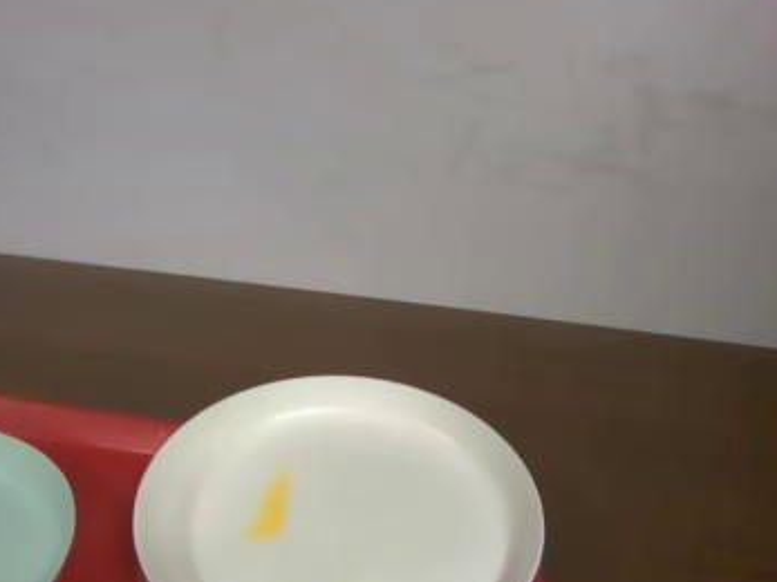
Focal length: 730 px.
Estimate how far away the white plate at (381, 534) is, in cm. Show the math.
Real size ≈ 18.5 cm
Endpoints: (139, 494), (539, 560)
Size in the image = √((539 − 139)² + (560 − 494)²) = 405 px
Depth = focal length × real size ÷ size in the image = 730 × 18.5 ÷ 405 = 33.3 cm
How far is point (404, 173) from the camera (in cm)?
57.9
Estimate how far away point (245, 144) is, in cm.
57.9
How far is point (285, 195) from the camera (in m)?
0.596
